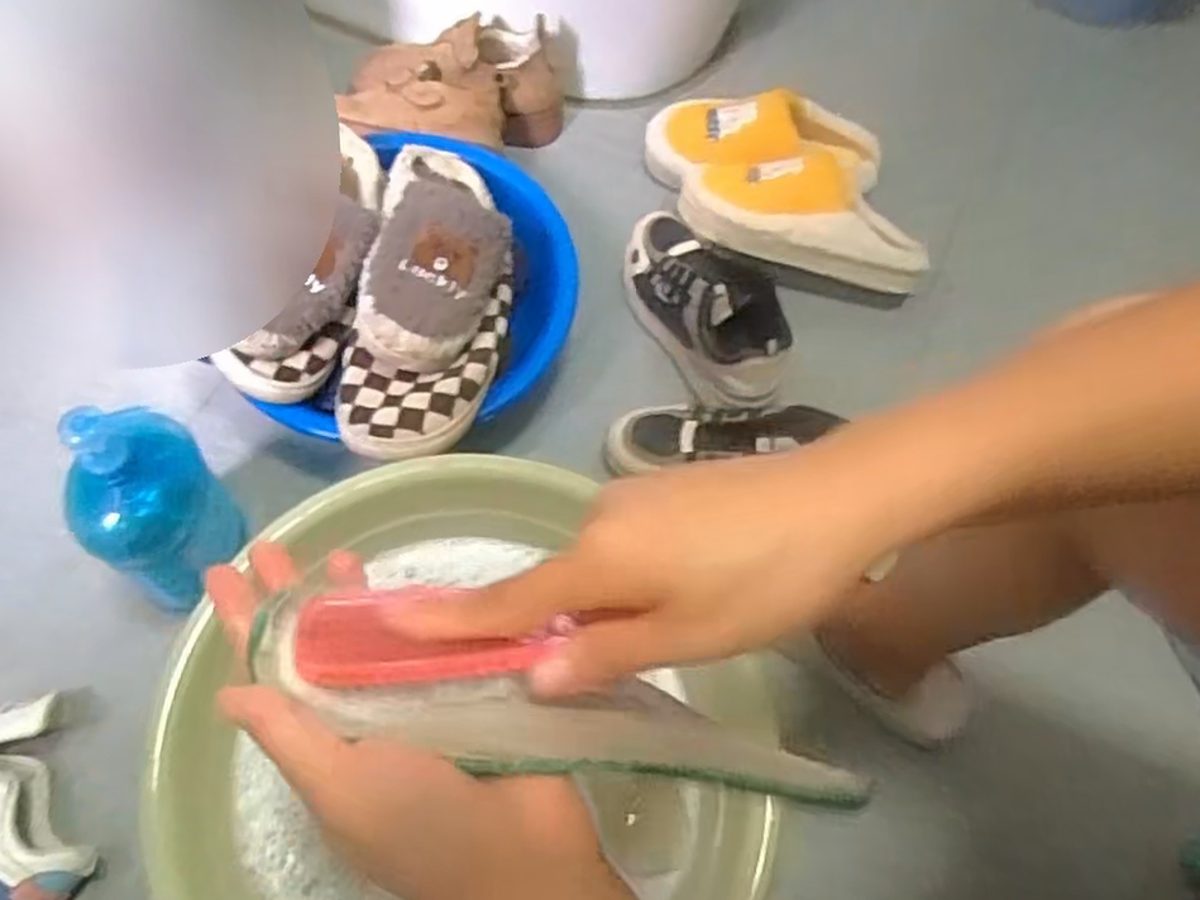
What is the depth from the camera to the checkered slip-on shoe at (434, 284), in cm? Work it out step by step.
Edge pixels: (453, 153), (382, 459)
True size parallel to the image plane ≈ 26.7 cm
Apparent size = sqrt((453 - 382)^2 + (459 - 153)^2) = 314 px
Focal length ≈ 870 px
Distance from the camera = focal length * true size / apparent size = 870 * 26.7 / 314 = 74.0 cm
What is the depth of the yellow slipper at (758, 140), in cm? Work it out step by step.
Edge pixels: (644, 137), (880, 143)
True size parallel to the image plane ≈ 25.5 cm
Apparent size = sqrt((880 - 644)^2 + (143 - 137)^2) = 236 px
Distance from the camera = focal length * true size / apparent size = 870 * 25.5 / 236 = 94.0 cm
